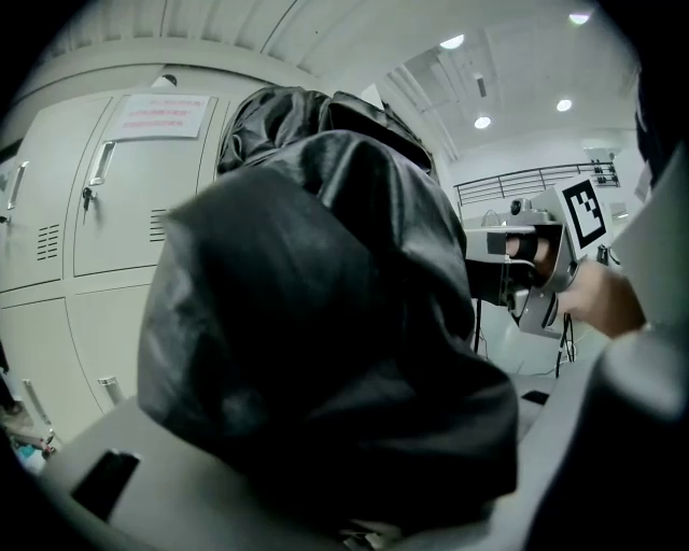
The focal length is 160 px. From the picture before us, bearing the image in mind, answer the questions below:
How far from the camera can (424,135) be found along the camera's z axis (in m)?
3.49

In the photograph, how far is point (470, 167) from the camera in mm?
4222

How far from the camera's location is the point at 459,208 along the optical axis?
4.80 m
